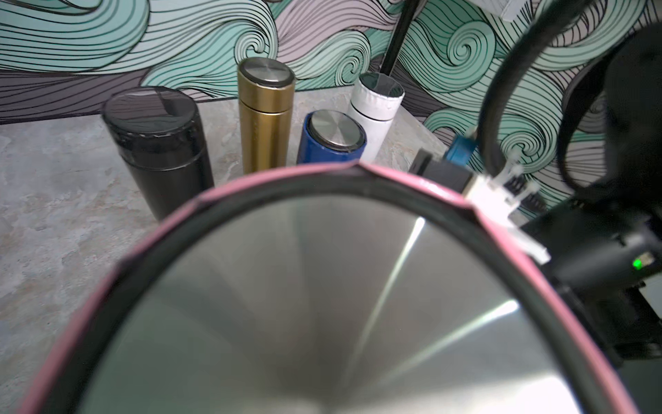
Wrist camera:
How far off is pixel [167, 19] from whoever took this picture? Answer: 452 millimetres
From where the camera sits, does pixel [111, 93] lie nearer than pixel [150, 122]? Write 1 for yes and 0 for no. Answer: 0
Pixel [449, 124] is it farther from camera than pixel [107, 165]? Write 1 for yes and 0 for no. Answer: 1
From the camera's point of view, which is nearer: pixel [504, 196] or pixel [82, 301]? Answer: pixel [504, 196]
